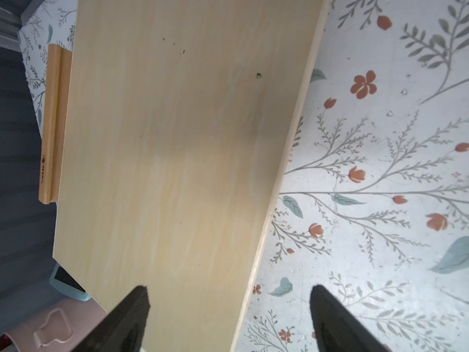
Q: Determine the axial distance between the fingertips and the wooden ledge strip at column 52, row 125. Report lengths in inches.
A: 8.0 inches
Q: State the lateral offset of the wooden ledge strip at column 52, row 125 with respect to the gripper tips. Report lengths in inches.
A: 9.0 inches to the left
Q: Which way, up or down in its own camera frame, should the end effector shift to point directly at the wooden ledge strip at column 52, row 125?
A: Up
